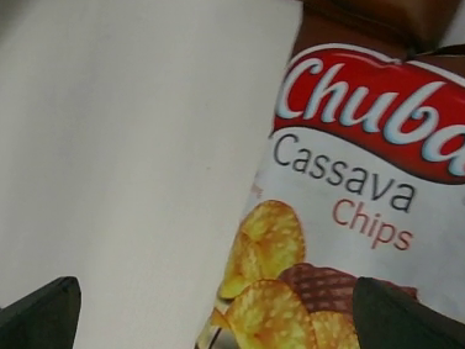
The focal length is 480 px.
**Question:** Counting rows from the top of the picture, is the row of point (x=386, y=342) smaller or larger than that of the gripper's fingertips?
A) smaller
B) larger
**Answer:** B

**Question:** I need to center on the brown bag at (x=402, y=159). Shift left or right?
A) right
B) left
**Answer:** A

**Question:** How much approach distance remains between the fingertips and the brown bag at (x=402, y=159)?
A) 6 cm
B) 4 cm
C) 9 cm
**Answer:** C

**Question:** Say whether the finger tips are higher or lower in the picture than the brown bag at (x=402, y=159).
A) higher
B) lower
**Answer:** B

